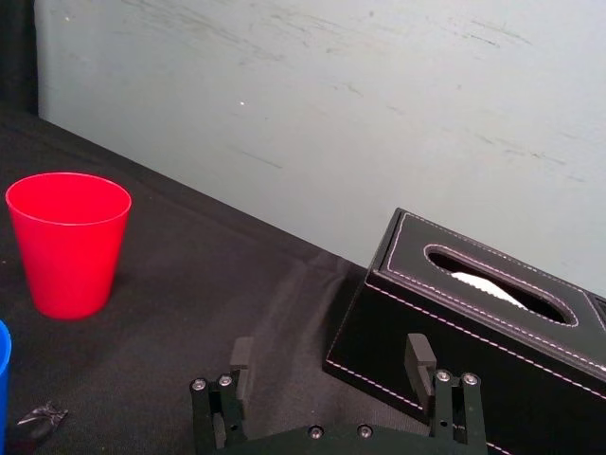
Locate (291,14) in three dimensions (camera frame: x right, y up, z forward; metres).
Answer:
(-0.025, 0.359, 0.608)

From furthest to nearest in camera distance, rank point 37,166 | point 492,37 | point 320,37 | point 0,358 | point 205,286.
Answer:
point 320,37
point 492,37
point 37,166
point 205,286
point 0,358

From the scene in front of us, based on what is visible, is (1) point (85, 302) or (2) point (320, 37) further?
(2) point (320, 37)

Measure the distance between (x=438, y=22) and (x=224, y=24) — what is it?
356 mm

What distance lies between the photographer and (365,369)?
0.26 meters

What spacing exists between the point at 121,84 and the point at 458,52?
63.6 cm

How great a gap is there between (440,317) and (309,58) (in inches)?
21.04

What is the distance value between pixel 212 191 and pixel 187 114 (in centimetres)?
16.1

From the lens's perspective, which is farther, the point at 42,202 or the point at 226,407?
the point at 42,202

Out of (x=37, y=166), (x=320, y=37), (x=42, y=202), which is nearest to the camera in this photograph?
(x=42, y=202)

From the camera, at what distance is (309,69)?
633 mm

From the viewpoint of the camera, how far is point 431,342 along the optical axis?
234 millimetres

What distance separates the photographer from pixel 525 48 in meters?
0.53

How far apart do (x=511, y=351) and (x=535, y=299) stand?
0.280 ft

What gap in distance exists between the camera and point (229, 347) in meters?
0.27

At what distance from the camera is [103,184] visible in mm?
251

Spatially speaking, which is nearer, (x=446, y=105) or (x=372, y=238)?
(x=446, y=105)

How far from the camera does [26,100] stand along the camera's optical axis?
770 millimetres

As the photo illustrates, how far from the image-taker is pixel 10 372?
206 mm

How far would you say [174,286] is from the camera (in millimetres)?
302

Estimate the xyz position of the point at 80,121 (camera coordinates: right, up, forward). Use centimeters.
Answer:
(-49.9, 24.7, 81.8)

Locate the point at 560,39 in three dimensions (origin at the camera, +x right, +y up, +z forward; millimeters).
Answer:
(354, 271, 516)

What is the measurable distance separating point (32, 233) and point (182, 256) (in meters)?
0.14
